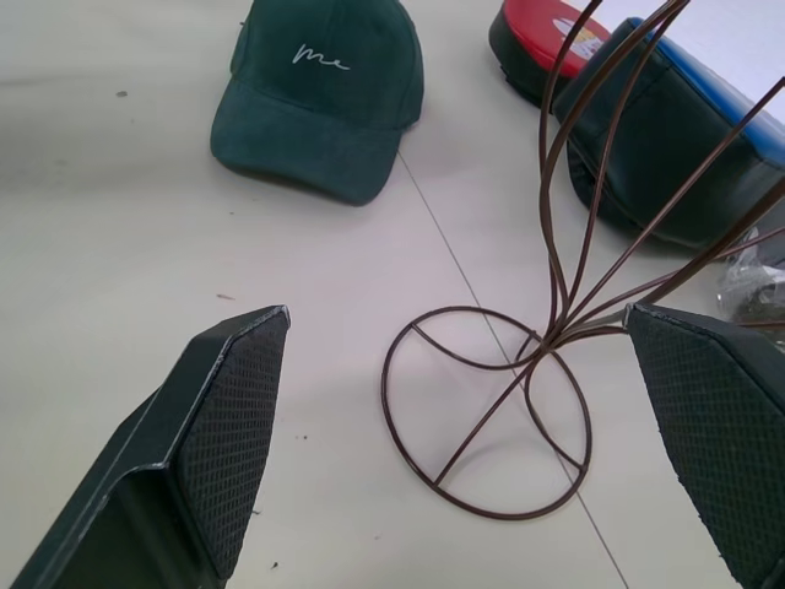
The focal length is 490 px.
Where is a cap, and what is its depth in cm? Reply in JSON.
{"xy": [323, 97], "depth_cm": 41.4}
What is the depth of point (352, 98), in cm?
42.6
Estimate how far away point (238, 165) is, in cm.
38.0
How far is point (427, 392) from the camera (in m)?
0.333
